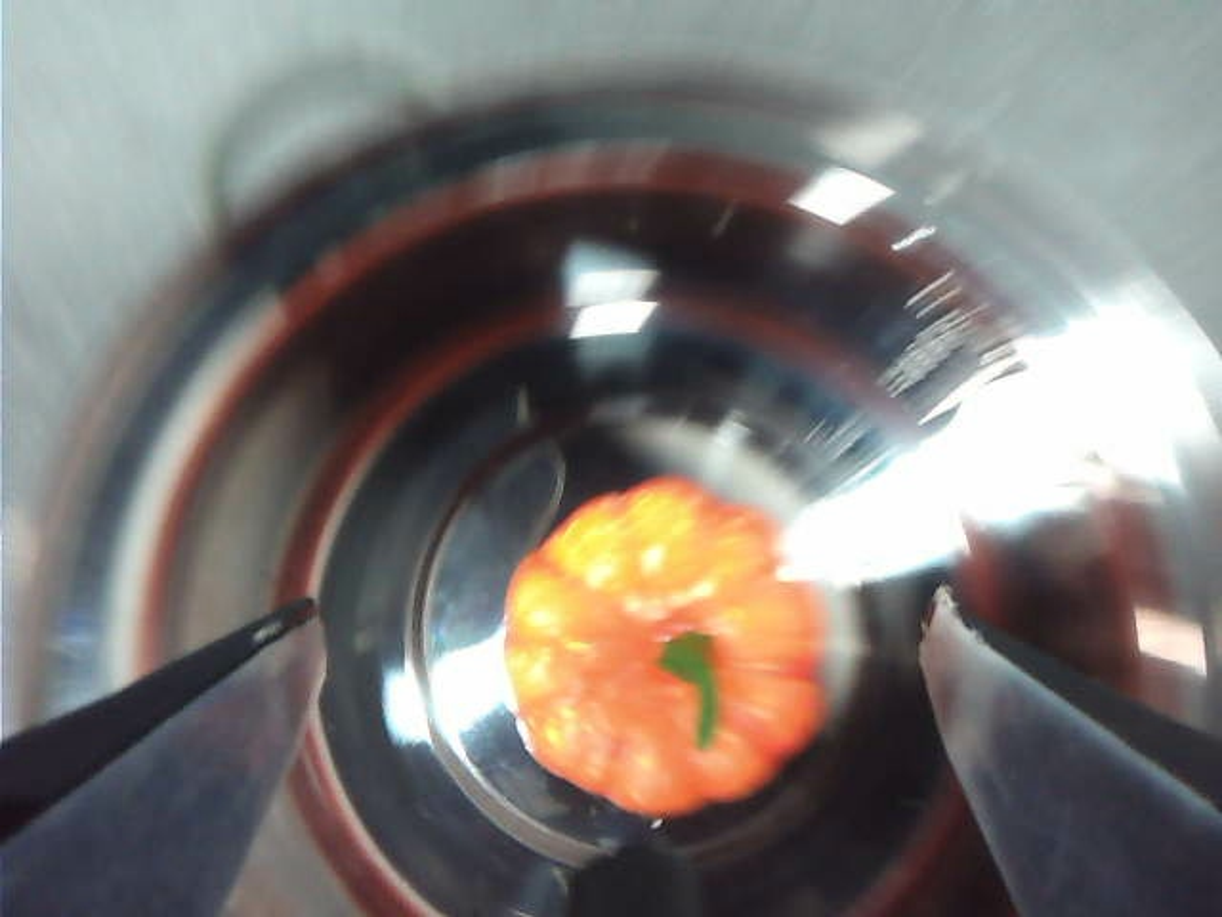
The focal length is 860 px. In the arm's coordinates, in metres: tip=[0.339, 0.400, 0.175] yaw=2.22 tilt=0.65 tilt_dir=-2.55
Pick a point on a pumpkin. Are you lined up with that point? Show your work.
Pumpkin: at (665, 644)
Where the gripper would land if it went straight down: (612, 645)
Error right in the picture ~ 0.011 m
Error up in the picture ~ 0.000 m
Picture right, in the arm's axes = (cos(yaw), sin(yaw)) = (cos(2.22), sin(2.22)) = (-0.605, 0.797)
Picture up, in the arm's axes = (-sin(yaw), cos(yaw)) = (-0.797, -0.605)
Move = error right * picture right + error up * picture up = 0.011 * (-0.605, 0.797) + 0.000 * (-0.797, -0.605) = (-0.007, 0.009) m
New position = tip + move = (0.339, 0.400) + (-0.007, 0.009) = (0.332, 0.409) m
Length of the move = sqrt((-0.007)**2 + 0.009**2) = 0.011 m
Lined up (within 0.02 m)? 0.011 < 0.02, so yes
